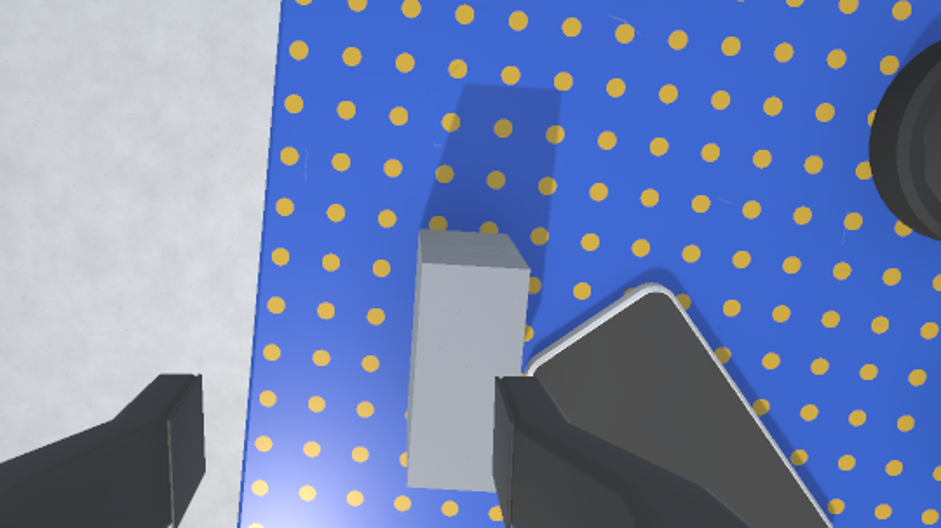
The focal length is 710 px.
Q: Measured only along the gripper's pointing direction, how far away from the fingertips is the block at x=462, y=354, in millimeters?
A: 97 millimeters.
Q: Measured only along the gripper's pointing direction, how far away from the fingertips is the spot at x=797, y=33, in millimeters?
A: 153 millimeters.
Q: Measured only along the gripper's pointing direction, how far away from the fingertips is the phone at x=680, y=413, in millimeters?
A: 146 millimeters.
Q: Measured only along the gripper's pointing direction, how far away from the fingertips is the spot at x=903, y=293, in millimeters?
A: 153 millimeters.
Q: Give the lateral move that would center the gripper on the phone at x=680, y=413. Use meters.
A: 0.133 meters right.
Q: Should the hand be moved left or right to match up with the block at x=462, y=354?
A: Right.
